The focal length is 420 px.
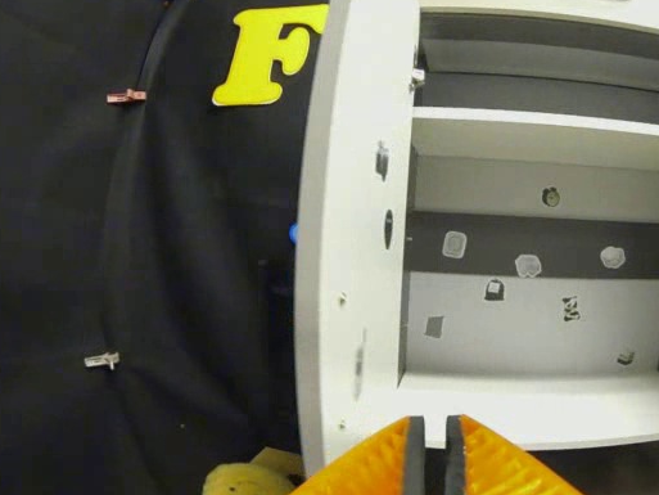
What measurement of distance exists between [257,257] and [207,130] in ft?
1.17

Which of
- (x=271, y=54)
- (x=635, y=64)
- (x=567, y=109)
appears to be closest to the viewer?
(x=635, y=64)

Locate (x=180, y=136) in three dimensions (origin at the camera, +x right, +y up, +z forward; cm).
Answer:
(-36.9, 28.6, 91.2)

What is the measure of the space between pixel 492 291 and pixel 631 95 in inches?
20.36

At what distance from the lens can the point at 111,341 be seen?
896 millimetres

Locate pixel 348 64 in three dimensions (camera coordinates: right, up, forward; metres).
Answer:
(0.006, 0.116, 0.211)

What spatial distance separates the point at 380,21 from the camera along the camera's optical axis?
258 millimetres

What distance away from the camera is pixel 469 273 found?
707 millimetres

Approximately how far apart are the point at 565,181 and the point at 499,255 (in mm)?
199

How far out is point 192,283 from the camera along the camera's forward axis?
927mm

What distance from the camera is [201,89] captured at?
2.975 feet

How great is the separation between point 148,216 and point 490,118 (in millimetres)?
804

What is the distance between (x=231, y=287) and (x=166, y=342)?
25.6 centimetres

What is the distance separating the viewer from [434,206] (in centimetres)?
72.1

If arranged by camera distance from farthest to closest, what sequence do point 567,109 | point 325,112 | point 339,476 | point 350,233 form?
1. point 567,109
2. point 350,233
3. point 325,112
4. point 339,476

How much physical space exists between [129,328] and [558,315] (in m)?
0.96

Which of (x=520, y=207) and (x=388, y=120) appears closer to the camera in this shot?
(x=388, y=120)

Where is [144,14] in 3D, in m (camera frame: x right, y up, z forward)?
(-0.547, 0.671, 0.860)

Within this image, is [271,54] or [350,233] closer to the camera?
[350,233]

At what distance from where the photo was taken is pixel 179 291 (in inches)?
36.92

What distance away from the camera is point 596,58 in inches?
18.77

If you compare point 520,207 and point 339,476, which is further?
point 520,207

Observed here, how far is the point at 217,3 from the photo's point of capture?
92.0 cm
